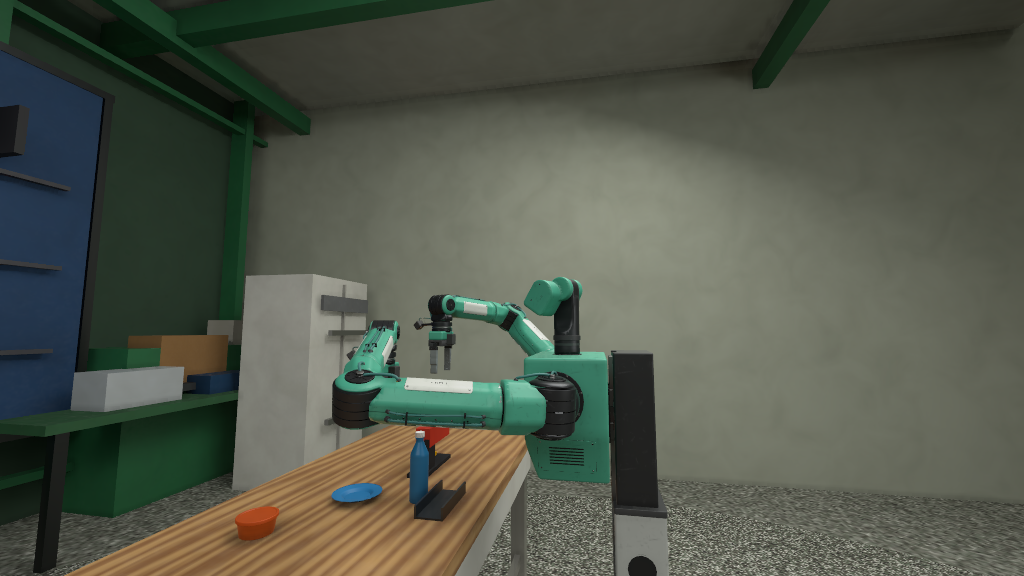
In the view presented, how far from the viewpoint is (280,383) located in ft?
12.123

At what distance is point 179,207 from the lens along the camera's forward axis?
434.7cm

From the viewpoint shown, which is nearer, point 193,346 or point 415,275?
point 193,346

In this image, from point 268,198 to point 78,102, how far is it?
1.961m

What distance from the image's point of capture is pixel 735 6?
11.491ft

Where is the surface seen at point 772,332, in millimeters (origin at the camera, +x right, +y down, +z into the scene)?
(2427, 415, 3902)

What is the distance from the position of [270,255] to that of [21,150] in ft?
7.920

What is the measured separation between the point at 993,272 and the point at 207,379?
6.880 metres

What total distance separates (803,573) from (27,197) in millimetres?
5643

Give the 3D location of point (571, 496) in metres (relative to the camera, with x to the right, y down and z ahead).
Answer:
(0.505, 1.769, 3.554)

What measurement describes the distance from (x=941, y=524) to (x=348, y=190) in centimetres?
612.2

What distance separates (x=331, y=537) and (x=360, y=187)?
441.3cm

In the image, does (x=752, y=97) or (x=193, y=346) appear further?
(x=752, y=97)

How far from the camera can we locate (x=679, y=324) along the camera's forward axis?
4.071 meters

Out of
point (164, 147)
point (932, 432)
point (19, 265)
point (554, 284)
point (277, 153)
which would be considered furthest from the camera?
point (277, 153)

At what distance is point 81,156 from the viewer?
10.769 ft

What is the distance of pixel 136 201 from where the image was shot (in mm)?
3940

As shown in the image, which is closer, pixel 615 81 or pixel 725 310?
pixel 725 310

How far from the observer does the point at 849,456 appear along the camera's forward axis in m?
3.685

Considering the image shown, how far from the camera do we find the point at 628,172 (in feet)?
14.148

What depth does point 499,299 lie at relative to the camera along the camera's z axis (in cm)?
445.4

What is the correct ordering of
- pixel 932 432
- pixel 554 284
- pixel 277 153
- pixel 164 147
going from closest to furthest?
pixel 554 284, pixel 932 432, pixel 164 147, pixel 277 153

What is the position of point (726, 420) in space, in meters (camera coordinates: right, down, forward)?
(2.001, 1.236, 3.907)
